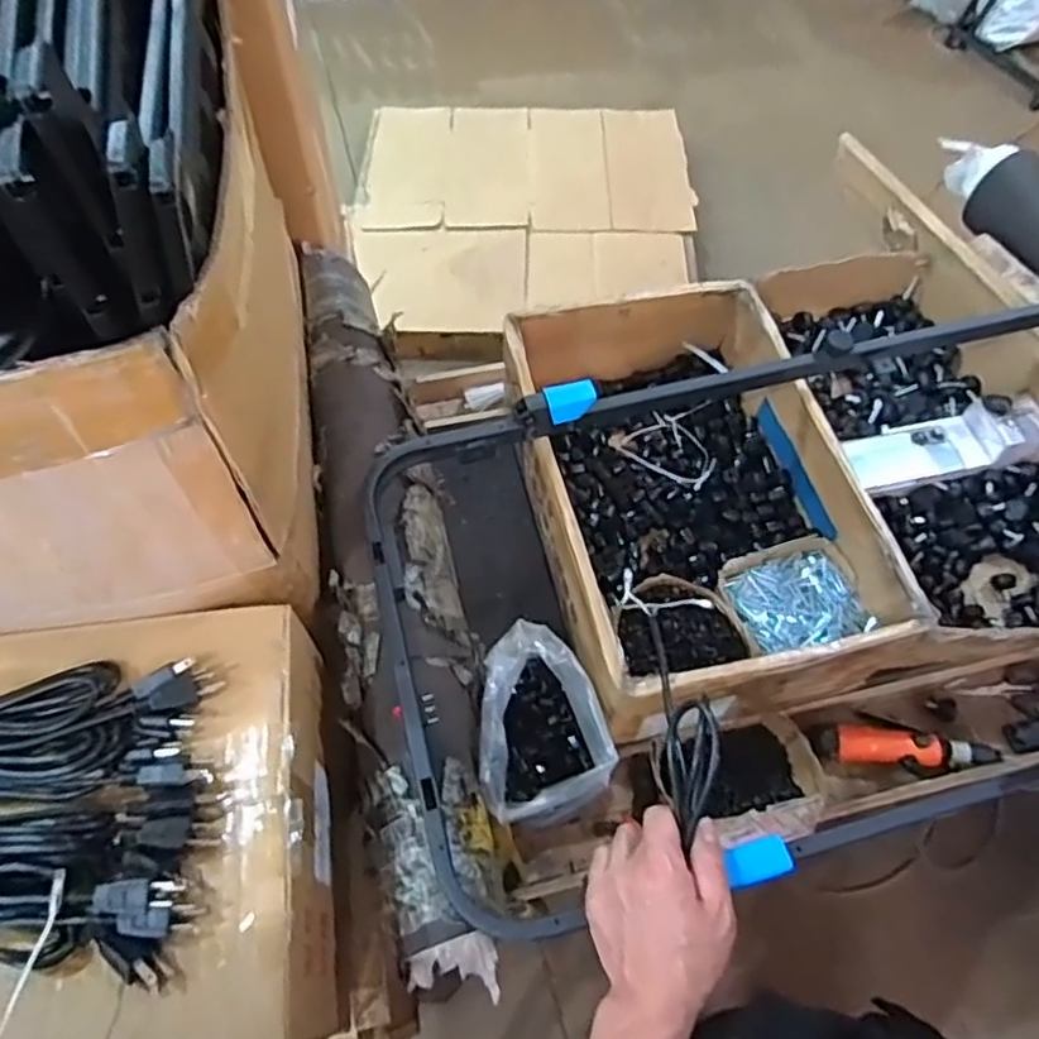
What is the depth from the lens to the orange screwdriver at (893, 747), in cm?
88.7
